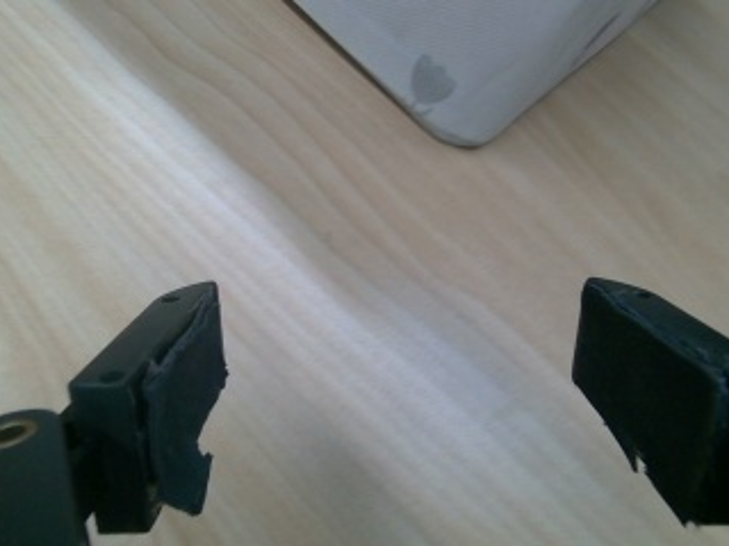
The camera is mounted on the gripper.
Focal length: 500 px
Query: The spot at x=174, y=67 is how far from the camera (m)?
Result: 0.193 m
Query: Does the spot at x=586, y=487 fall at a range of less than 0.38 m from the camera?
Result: yes
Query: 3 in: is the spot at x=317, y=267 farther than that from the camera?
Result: yes
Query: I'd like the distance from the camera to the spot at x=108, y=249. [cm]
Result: 15.8 cm
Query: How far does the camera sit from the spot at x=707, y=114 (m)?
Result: 0.275 m
